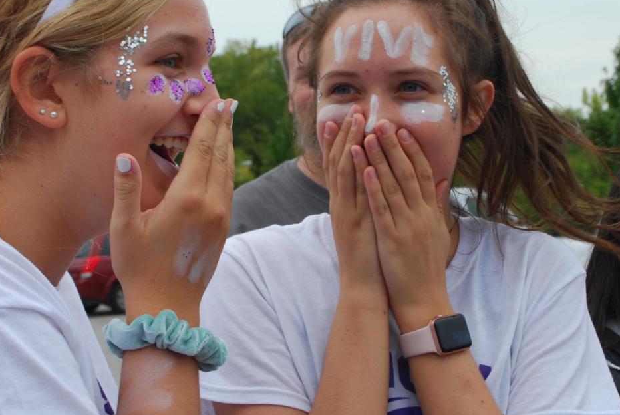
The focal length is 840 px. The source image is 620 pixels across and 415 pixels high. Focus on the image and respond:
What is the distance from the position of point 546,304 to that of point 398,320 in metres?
0.38

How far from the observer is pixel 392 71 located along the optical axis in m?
2.09

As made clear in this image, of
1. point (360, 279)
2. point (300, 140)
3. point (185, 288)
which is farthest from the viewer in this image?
point (300, 140)

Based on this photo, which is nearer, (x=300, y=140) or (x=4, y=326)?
(x=4, y=326)

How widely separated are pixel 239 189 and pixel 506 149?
5.36ft

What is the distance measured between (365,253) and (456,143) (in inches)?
18.1

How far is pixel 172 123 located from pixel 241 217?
1771mm

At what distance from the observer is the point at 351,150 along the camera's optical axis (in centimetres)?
198

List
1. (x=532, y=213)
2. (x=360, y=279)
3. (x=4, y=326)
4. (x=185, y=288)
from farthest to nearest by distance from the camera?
(x=532, y=213) → (x=360, y=279) → (x=185, y=288) → (x=4, y=326)

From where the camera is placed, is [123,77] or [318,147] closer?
[123,77]

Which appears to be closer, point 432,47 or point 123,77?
point 123,77

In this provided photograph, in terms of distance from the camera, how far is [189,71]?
5.94 ft

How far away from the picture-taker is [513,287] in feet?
6.64

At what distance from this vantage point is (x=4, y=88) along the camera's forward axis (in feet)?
5.47

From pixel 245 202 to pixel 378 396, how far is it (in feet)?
6.35

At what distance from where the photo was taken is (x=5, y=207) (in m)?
1.59

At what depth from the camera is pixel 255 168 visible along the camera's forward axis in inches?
1938

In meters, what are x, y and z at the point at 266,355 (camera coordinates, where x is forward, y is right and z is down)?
(1.85, -0.09, 0.32)

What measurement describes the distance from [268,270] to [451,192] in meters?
0.69

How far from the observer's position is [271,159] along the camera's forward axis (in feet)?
130

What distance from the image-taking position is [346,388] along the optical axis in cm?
173

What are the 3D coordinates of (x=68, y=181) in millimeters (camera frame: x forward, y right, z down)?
(1661, -478, -52)

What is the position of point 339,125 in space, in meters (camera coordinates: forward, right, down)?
(2.09, 0.07, -0.21)
